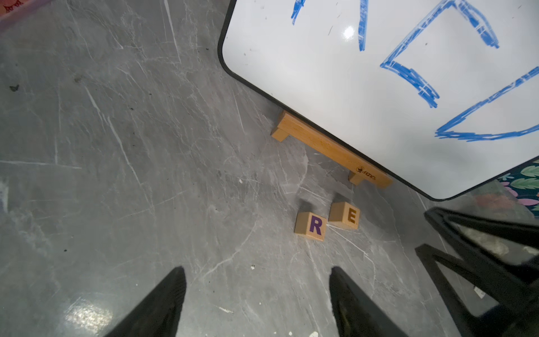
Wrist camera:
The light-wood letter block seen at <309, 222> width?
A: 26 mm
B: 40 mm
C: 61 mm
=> B
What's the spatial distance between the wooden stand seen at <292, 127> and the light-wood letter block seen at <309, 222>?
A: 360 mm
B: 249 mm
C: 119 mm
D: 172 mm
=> C
